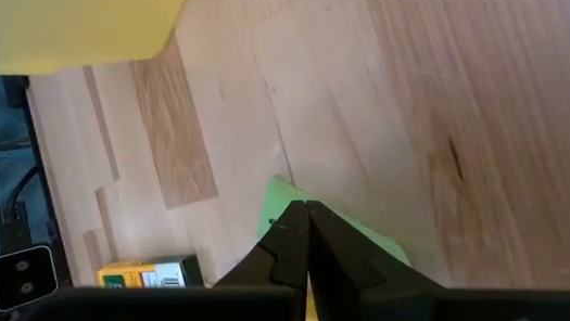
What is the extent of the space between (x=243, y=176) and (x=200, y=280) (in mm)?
64

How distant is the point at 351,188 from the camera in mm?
111

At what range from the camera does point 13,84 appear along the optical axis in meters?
0.313

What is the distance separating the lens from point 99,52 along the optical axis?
0.140 meters

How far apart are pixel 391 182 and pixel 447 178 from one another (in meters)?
0.015

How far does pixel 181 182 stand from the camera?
0.556ft

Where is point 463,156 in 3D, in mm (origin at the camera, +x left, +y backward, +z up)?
(-44, -89, 1)

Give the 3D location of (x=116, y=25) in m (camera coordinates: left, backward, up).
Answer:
(0.066, -0.134, 0.053)

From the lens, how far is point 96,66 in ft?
0.689

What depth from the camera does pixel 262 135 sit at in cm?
13.1

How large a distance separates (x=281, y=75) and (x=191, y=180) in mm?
72

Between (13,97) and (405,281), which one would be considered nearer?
(405,281)

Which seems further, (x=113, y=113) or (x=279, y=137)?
(x=113, y=113)

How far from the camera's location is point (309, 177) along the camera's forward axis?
120 mm

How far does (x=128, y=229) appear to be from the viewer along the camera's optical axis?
21.5 cm

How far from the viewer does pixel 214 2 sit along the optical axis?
0.446ft

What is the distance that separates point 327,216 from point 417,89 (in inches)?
1.61

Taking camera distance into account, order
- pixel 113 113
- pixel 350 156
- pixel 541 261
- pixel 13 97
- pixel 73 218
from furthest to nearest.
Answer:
1. pixel 13 97
2. pixel 73 218
3. pixel 113 113
4. pixel 350 156
5. pixel 541 261

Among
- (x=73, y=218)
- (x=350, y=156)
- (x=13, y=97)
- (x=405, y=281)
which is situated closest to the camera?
(x=405, y=281)

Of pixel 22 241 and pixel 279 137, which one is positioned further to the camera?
pixel 22 241

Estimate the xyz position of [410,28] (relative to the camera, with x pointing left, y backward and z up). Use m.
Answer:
(-0.033, -0.092, 0.034)

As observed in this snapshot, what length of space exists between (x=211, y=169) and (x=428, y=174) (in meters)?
0.092

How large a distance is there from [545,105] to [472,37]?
0.022 metres
